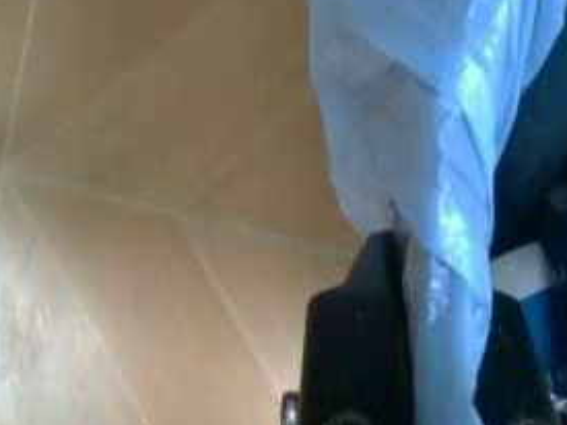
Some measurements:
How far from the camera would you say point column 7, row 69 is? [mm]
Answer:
Around 821 millimetres.
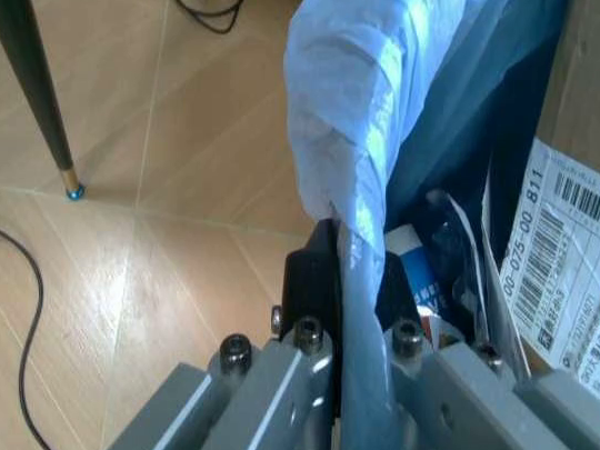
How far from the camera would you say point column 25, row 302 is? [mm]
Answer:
Around 699 millimetres.
